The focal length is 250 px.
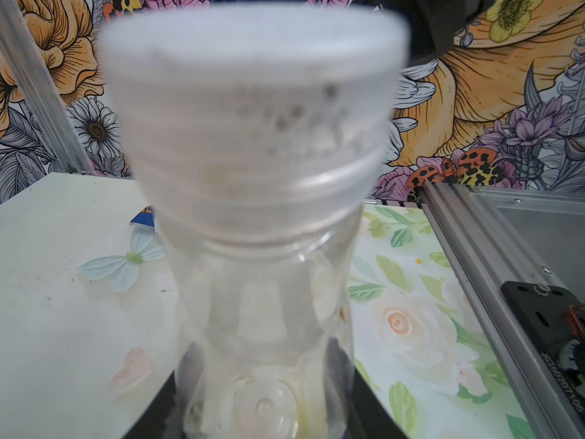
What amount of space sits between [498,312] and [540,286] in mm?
61

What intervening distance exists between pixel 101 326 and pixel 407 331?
12.84 inches

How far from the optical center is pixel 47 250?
31.3cm

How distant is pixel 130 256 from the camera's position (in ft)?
1.038

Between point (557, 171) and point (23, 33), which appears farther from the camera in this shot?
point (557, 171)

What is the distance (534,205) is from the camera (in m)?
0.449

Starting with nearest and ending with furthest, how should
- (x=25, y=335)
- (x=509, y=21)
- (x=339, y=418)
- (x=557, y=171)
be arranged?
(x=339, y=418) < (x=25, y=335) < (x=509, y=21) < (x=557, y=171)

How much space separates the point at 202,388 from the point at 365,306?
0.245 metres

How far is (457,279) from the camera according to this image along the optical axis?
33.4cm

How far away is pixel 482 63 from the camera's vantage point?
37.1cm

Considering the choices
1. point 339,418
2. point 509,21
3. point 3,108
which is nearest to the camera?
point 339,418

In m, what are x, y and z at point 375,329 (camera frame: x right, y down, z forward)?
(0.086, 0.109, 0.274)

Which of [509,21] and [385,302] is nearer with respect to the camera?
[385,302]

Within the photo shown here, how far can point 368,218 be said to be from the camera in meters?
0.406

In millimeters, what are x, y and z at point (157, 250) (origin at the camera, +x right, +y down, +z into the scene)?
(-189, 41, 327)

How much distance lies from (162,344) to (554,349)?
0.378m

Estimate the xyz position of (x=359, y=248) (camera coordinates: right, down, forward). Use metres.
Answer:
(0.092, 0.037, 0.359)

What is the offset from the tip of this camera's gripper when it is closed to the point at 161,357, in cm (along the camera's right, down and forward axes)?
(-11.9, 7.8, 13.5)

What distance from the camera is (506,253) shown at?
14.65 inches

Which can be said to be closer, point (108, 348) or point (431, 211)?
point (108, 348)

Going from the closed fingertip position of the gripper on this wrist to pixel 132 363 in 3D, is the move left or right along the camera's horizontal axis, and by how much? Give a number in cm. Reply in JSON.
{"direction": "left", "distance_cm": 14.4}

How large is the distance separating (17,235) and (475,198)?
0.737m

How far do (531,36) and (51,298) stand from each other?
2.219 feet

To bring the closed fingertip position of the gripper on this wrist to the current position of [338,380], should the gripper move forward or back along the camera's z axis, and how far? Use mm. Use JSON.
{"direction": "back", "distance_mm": 19}

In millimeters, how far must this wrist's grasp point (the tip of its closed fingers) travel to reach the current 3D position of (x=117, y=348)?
228

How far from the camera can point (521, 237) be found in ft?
1.282

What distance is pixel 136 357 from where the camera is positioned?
0.229m
